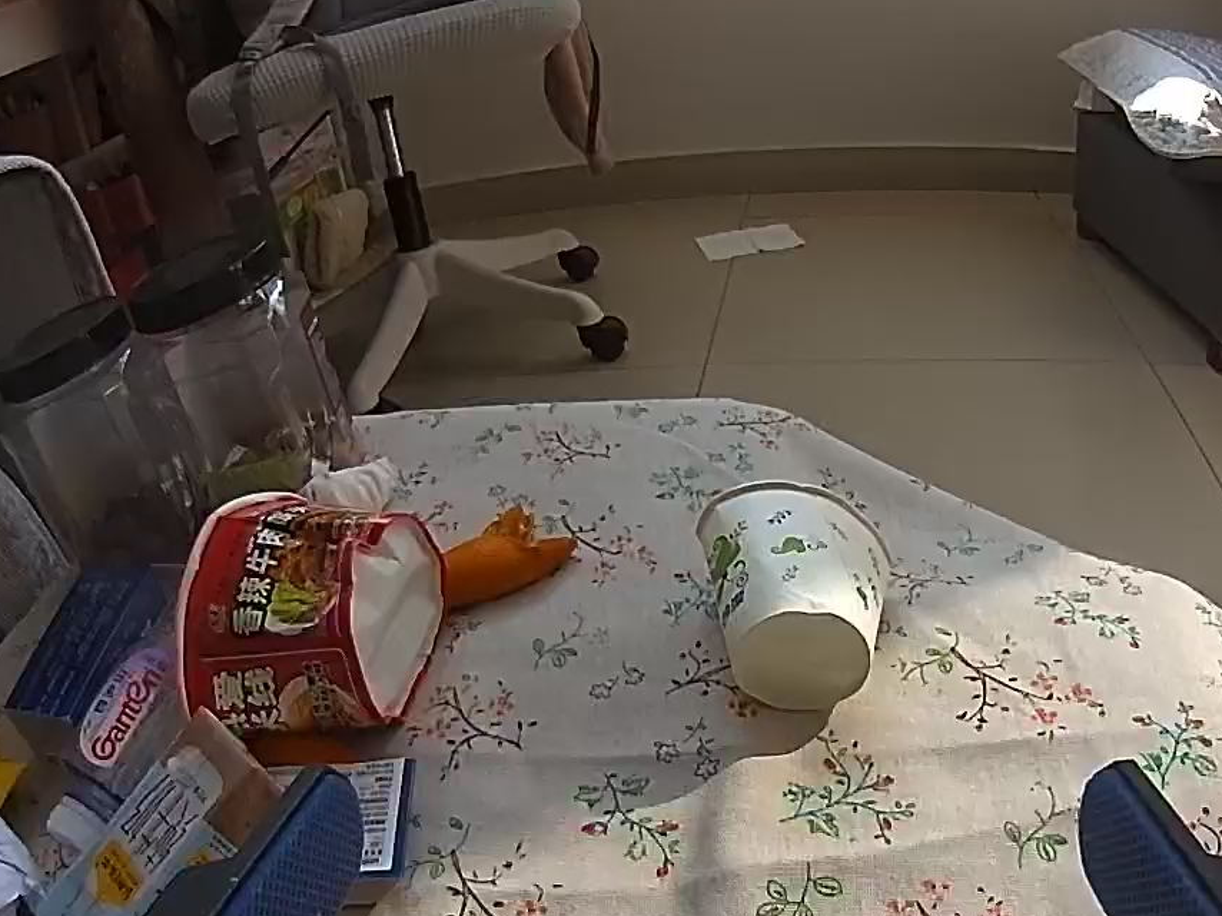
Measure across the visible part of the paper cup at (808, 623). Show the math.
Physical size: about 9.5 cm
Opposite edges: (780, 482), (826, 708)
Apparent size = sqrt((826 - 780)^2 + (708 - 482)^2) = 231 px
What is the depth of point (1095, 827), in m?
0.101
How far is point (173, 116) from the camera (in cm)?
88.0
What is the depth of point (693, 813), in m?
0.303
